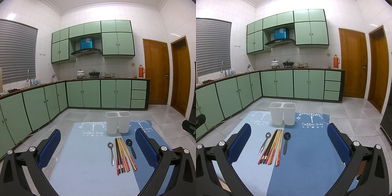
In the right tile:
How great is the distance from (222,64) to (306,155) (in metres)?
2.097

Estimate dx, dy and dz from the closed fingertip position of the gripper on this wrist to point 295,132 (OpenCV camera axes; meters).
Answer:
(0.016, 0.152, 0.363)

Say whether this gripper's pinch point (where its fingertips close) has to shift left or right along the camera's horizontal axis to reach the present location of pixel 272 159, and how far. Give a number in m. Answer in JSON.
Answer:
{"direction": "left", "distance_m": 0.080}

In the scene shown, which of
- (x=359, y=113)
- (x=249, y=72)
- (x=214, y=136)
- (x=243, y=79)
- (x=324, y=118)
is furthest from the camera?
(x=249, y=72)

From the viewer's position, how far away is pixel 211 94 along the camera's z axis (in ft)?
3.419

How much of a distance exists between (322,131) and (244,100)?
6.050 ft

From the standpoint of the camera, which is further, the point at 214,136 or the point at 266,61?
the point at 266,61

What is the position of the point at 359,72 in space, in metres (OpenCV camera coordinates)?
(1.918, -0.751, 2.112)

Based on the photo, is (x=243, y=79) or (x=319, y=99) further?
(x=319, y=99)

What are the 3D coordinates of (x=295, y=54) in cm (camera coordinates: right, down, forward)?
(6.1, -124.8, 245.2)

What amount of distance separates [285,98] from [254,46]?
69.32 inches

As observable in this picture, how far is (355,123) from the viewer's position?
4.212ft

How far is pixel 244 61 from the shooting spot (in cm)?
231.6

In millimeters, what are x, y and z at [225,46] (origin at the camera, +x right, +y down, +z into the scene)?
(-1673, -1307, 1559)

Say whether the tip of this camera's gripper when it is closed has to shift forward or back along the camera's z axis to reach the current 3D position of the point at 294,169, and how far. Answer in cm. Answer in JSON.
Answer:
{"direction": "forward", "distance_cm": 14.5}

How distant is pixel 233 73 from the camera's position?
194.0 centimetres

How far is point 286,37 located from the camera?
2.102 meters

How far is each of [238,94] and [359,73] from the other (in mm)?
3144

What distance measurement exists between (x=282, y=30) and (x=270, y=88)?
5.445 ft

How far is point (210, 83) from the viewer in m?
1.016

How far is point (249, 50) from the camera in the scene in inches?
90.12

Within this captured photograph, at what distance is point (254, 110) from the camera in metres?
1.840

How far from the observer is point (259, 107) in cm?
199.1

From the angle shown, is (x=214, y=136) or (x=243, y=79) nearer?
(x=214, y=136)

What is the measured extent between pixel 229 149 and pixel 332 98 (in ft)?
7.349

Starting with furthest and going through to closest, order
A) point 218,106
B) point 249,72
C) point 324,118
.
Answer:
1. point 249,72
2. point 218,106
3. point 324,118

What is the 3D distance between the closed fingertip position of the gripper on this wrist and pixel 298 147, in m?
0.319
